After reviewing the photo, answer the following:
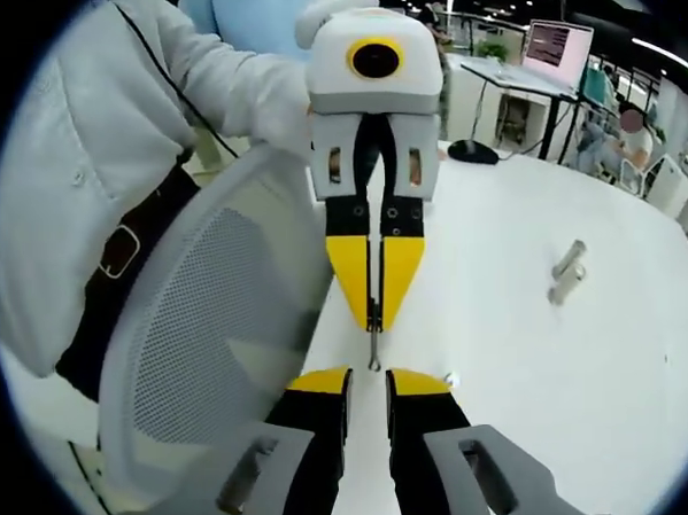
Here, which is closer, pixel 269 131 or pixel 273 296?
pixel 269 131

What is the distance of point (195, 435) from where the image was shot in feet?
0.506

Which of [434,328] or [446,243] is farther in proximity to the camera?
[446,243]

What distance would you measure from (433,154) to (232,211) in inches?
8.15

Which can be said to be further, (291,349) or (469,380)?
(291,349)

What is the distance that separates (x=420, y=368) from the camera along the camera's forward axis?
0.215 metres

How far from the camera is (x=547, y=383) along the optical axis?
164 mm

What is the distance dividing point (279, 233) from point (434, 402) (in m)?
0.263

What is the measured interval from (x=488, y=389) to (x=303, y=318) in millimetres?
247

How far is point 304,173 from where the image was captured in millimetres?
316

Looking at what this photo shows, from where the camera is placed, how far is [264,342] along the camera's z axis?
27.0 cm

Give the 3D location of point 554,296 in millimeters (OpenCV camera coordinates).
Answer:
(258, 47, 214)

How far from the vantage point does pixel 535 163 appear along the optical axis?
395 millimetres

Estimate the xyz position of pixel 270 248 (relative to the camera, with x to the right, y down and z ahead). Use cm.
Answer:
(-8.9, -1.1, 28.5)

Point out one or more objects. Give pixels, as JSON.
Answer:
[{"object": "small pale stub", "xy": [451, 380]}, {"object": "thin cotter pin", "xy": [373, 340]}]

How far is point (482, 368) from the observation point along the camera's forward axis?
19.8 centimetres

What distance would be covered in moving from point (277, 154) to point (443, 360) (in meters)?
0.300

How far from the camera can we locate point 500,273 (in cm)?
25.9
